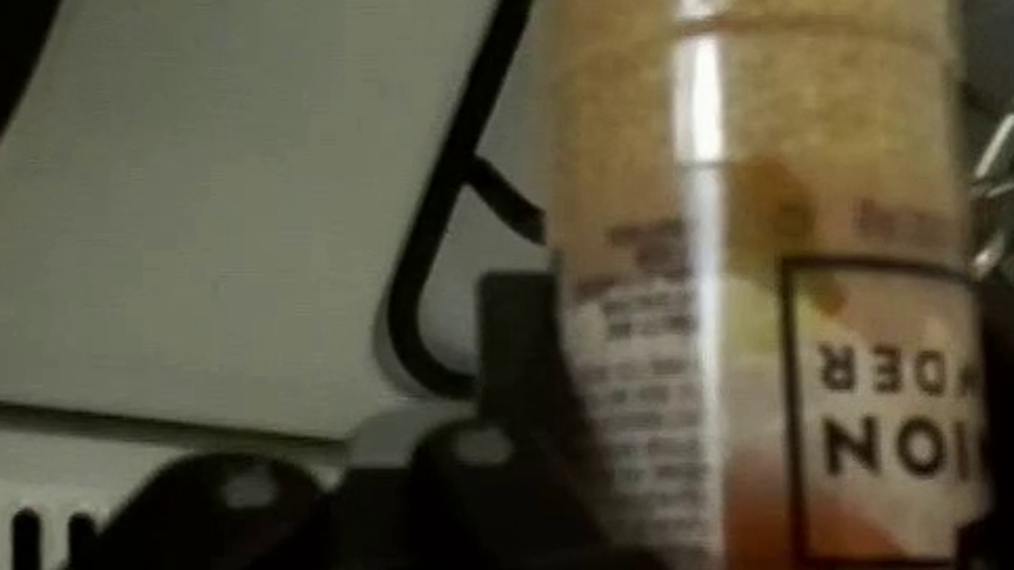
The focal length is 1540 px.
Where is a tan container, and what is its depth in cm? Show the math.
Pixel: (758, 207)
Opposite edges: (563, 313), (968, 286)
Apparent size = √((968 − 563)² + (313 − 286)²) = 406 px
Real size ≈ 3.8 cm
Distance from the camera = focal length × real size ÷ apparent size = 1540 × 3.8 ÷ 406 = 14.4 cm
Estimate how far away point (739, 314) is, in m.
0.14
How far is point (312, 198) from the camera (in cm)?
32.5
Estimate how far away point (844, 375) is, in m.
0.14
